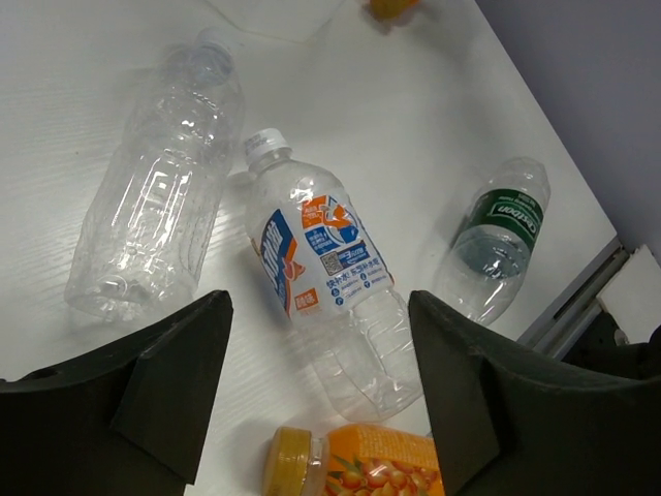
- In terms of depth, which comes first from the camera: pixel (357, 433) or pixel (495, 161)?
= pixel (357, 433)
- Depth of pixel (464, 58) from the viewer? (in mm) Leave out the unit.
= 517
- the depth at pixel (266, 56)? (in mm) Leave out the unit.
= 348
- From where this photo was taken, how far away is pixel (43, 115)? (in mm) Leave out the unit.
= 242
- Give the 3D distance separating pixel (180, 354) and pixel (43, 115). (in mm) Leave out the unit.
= 222
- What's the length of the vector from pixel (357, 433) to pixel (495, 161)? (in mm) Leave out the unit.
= 368
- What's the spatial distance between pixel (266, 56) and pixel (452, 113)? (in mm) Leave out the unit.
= 226
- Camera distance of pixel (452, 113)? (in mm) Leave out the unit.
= 462
